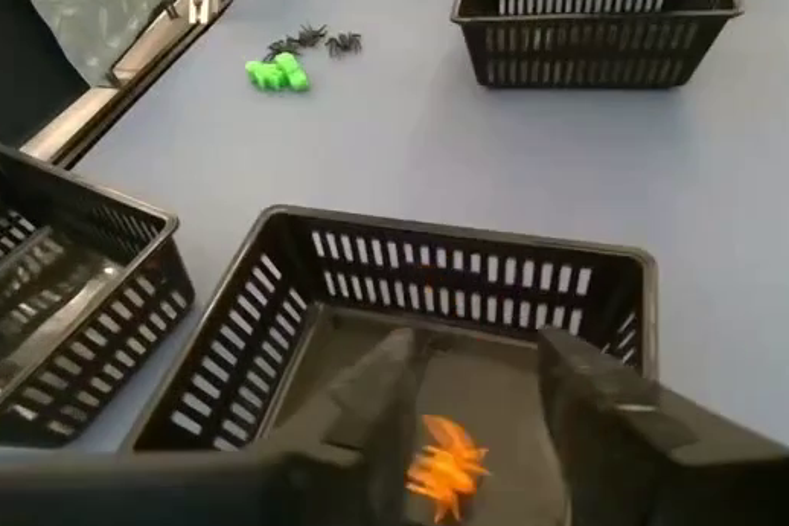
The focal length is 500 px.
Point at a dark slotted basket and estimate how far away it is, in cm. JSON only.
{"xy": [67, 295], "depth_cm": 26.6}
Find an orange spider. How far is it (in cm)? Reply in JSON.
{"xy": [447, 470], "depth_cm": 18.1}
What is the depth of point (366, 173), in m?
0.30
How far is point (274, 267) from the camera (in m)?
0.21
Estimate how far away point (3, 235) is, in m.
0.28
